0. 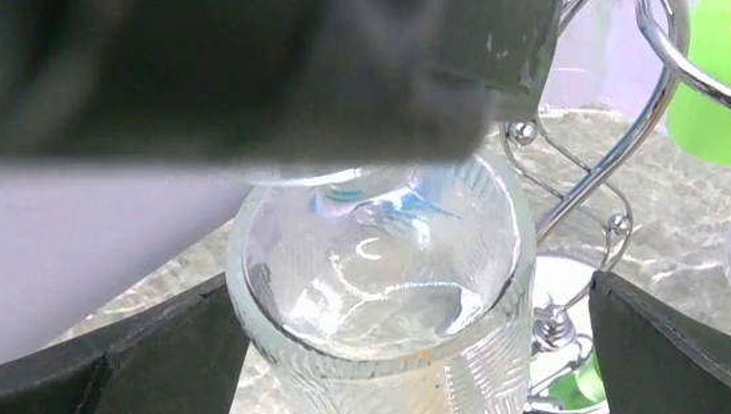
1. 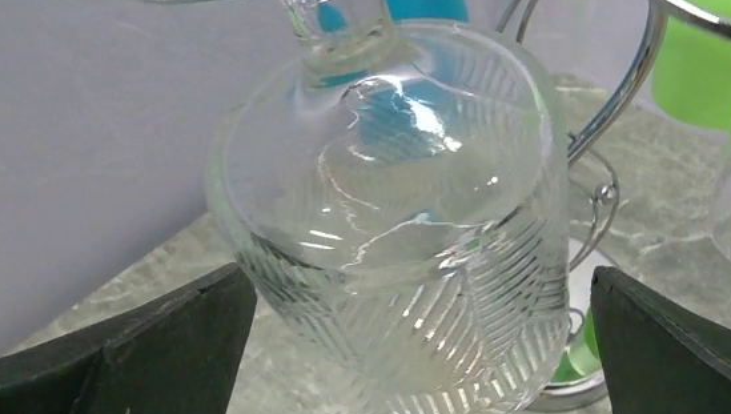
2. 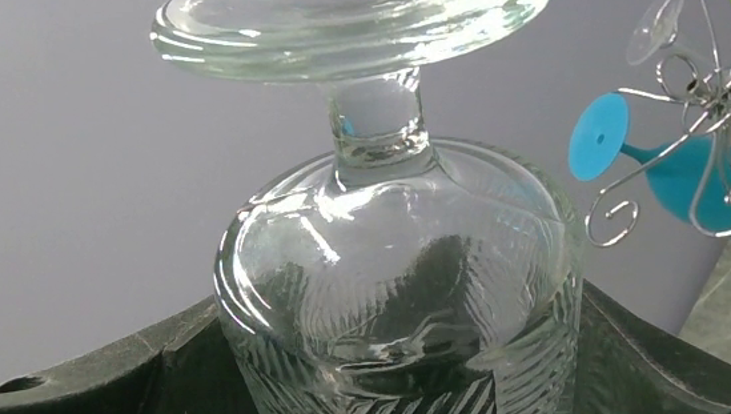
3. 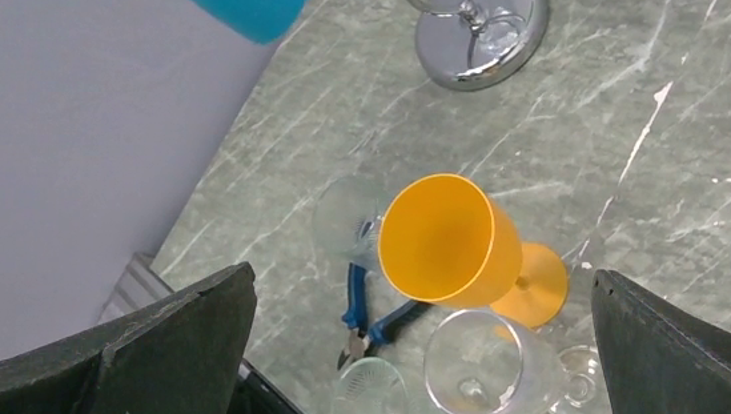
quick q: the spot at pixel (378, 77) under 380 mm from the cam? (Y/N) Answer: N
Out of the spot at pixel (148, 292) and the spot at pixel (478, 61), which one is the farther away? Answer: the spot at pixel (148, 292)
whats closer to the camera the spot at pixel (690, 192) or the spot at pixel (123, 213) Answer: the spot at pixel (690, 192)
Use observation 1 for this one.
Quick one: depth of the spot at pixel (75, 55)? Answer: around 434 mm
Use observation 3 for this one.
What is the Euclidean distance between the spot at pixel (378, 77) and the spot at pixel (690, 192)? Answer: around 368 mm
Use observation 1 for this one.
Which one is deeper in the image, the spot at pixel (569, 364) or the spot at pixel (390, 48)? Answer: the spot at pixel (569, 364)
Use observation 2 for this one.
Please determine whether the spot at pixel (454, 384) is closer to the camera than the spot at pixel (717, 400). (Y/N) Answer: N
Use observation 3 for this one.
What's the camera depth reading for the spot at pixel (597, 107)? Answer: around 502 mm
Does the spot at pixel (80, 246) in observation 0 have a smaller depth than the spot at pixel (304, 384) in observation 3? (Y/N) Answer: Y
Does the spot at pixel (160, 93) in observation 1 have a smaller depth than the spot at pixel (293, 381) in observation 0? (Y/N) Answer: N
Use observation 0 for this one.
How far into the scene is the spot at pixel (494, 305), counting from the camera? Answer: around 116 mm
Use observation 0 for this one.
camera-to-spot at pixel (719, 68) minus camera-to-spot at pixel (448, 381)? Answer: around 146 mm
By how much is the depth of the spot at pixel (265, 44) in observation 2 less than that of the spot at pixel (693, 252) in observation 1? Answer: 358 mm
